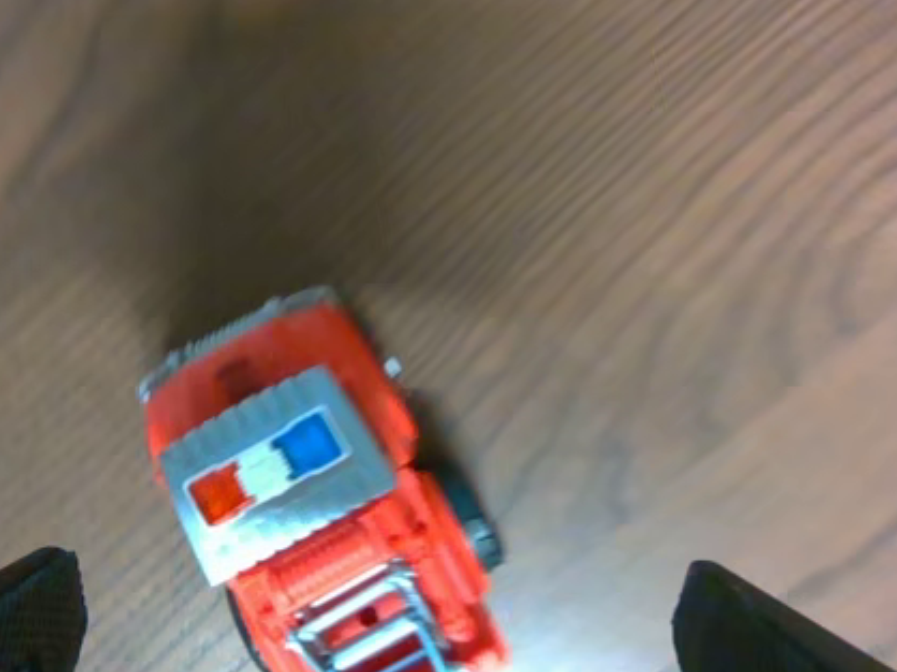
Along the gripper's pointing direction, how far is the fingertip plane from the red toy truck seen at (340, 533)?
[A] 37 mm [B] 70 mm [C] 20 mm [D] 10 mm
[A] 37 mm

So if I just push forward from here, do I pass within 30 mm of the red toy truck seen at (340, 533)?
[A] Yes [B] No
[A] Yes

